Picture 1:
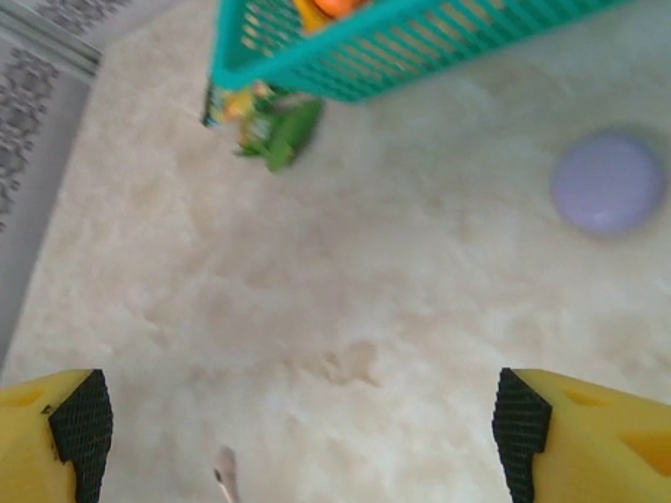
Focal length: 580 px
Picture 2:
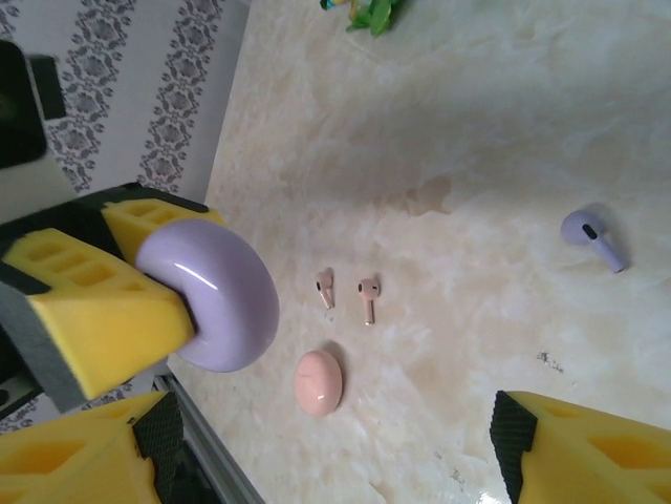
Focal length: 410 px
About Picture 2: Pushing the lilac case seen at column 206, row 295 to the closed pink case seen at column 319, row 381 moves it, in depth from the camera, farther
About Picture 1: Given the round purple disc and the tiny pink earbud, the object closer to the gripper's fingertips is the round purple disc.
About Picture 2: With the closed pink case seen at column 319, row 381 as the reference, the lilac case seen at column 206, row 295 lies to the left in the picture.
